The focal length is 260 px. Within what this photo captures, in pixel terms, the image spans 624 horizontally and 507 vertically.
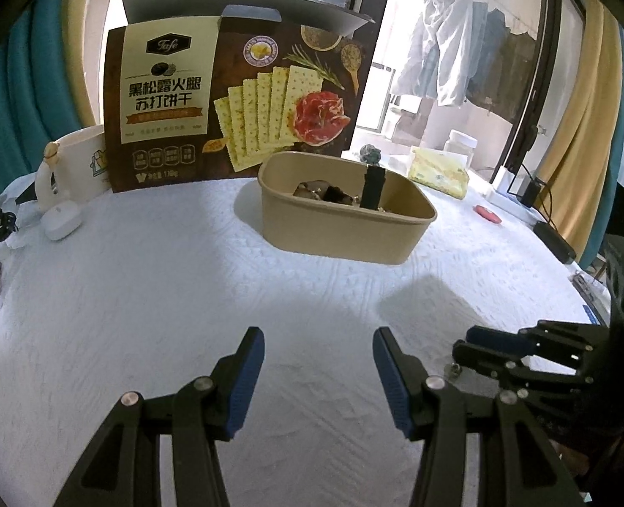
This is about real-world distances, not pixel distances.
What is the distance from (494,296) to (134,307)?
1.095ft

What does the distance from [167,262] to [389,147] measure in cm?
229.1

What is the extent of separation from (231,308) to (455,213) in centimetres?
37.1

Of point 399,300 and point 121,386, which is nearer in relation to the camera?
point 121,386

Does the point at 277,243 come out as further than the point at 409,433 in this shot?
Yes

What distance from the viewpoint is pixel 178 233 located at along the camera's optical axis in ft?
0.717

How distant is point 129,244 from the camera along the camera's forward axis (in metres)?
0.194

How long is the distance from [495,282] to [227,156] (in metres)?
0.361

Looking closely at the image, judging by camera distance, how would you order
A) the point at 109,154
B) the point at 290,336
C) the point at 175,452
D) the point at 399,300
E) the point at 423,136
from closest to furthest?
1. the point at 175,452
2. the point at 290,336
3. the point at 399,300
4. the point at 109,154
5. the point at 423,136

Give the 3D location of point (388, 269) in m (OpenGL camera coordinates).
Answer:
(0.071, -0.014, -0.234)

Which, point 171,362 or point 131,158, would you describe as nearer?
point 171,362

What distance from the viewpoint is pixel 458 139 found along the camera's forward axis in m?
0.452

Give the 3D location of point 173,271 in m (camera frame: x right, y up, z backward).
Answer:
(-0.109, -0.013, -0.183)

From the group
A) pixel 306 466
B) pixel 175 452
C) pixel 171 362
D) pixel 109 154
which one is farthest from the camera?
pixel 109 154

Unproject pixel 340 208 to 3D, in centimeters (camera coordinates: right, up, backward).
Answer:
(2.1, 3.3, -19.0)

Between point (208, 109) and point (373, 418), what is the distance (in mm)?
329

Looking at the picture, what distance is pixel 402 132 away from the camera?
6.632ft

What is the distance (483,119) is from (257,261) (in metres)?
2.383

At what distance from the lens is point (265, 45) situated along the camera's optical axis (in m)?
0.222

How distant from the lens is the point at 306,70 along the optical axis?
26.2 centimetres

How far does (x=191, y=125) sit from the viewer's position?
0.254 metres

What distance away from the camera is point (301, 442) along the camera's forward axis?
108 mm

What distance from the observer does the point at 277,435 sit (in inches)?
4.32
